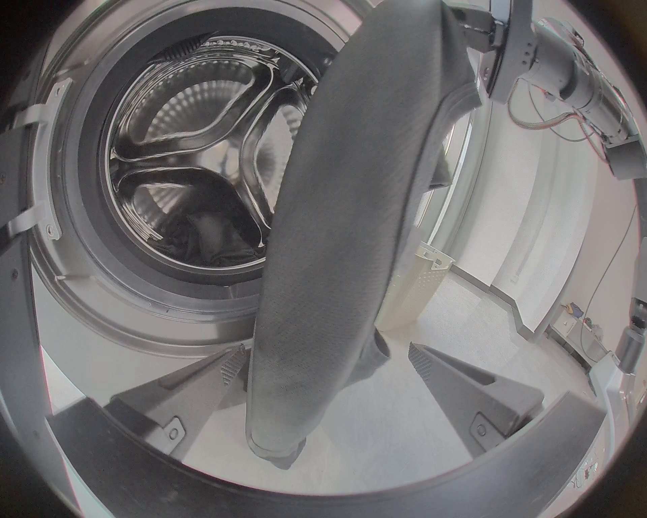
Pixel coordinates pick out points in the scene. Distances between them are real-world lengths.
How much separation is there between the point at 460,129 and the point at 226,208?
2288mm

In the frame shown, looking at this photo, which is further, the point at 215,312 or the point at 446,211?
the point at 446,211

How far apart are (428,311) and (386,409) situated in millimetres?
711

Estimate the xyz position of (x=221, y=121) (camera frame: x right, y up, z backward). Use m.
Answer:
(-0.216, 0.289, -0.276)

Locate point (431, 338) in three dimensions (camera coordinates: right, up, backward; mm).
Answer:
(504, -378, -698)

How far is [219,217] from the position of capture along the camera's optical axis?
12.49 inches

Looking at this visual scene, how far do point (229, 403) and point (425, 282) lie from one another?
71.6 cm

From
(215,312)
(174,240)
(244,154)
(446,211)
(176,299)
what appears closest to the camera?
(176,299)

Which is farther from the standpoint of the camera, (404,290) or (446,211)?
(446,211)

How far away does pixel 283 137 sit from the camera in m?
0.386

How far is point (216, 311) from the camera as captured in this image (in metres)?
0.174

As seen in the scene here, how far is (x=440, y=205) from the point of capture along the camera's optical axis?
1.609 metres

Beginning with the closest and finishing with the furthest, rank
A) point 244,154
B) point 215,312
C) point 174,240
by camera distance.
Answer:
point 215,312 < point 174,240 < point 244,154

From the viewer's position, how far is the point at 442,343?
0.686 m

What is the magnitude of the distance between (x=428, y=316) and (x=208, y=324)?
1.031m

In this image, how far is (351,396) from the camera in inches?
15.39

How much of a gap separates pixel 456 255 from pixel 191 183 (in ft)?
7.972

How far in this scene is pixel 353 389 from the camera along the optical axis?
1.364 ft

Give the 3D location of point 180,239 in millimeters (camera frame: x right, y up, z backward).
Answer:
(-274, 35, -274)

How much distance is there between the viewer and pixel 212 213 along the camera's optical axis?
30.7 cm

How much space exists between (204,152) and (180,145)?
57mm

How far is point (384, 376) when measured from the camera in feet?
1.553
